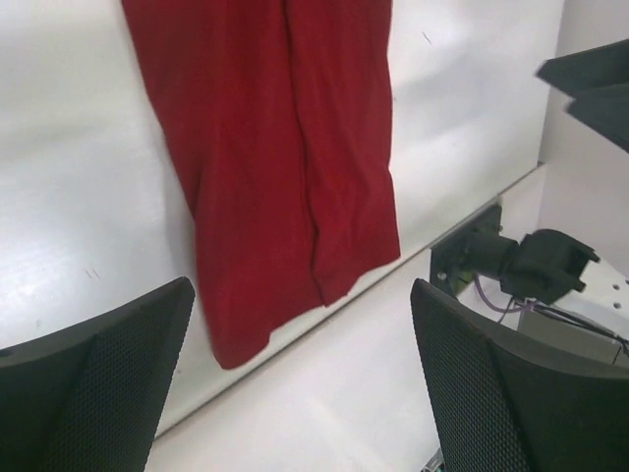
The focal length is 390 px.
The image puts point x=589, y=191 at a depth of 0.686 m.
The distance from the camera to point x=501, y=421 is 0.075 m.
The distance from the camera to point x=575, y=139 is 0.668 m.
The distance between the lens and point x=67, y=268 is 0.220 m.
